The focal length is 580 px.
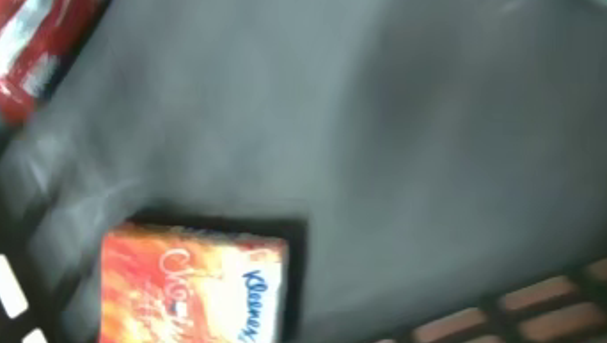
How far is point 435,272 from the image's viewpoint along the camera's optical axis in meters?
0.243

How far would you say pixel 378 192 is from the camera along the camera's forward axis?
242 millimetres

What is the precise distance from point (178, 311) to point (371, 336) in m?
0.082

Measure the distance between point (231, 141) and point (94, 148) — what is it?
0.197 feet

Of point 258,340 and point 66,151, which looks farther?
point 66,151

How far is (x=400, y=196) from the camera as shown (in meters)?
0.242

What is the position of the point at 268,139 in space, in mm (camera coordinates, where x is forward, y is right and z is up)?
(242, -15, 13)

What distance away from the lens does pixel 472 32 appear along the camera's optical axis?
0.766 feet

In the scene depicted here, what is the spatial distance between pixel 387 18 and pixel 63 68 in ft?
0.446

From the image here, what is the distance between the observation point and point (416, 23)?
234 millimetres

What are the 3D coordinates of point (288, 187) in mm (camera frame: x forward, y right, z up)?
(244, -7, -7)

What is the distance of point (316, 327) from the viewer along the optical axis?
248mm

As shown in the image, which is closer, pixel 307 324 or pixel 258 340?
pixel 258 340

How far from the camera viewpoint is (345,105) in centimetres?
23.8

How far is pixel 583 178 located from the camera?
23.7 centimetres

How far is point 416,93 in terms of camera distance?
0.776 feet

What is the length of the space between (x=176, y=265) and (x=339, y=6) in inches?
4.82

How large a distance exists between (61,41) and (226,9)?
6.8 centimetres

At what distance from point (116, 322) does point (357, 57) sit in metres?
0.145

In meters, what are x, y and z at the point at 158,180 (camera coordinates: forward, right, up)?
(0.247, -0.063, -0.004)
